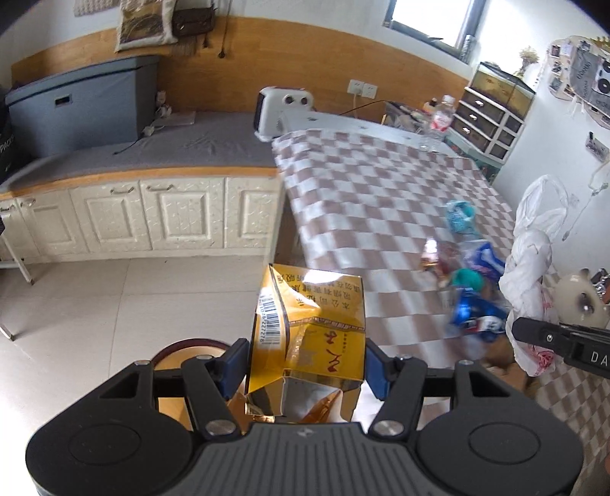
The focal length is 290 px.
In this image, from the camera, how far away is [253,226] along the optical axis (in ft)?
4.002

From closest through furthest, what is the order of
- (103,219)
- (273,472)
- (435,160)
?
(273,472) → (435,160) → (103,219)

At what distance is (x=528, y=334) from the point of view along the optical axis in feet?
0.544

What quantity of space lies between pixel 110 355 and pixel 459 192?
131.0 cm

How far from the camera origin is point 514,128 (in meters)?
0.993

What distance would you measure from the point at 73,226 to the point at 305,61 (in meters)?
1.364

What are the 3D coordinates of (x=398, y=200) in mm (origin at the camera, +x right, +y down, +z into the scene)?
(191, -158, 540)

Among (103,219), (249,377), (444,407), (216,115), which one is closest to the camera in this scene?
(249,377)

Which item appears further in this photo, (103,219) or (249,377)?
(103,219)

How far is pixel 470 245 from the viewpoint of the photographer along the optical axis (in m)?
0.413

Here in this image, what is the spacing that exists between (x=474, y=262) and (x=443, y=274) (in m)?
0.072

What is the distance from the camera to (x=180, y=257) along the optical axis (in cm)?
126.7

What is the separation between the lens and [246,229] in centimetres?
122.2

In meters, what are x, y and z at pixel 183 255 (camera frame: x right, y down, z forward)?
(-0.572, -0.111, 1.258)

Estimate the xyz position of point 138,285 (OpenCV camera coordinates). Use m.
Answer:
(-0.742, 0.033, 1.120)

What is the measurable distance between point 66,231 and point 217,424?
1413 mm

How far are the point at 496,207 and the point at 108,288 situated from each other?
152.2 centimetres

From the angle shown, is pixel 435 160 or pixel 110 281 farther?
pixel 110 281

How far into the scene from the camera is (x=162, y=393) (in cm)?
8.7

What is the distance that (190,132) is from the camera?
1040 mm

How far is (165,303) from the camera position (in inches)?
43.22

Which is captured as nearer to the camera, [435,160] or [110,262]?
[435,160]

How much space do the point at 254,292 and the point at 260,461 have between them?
1.200 metres
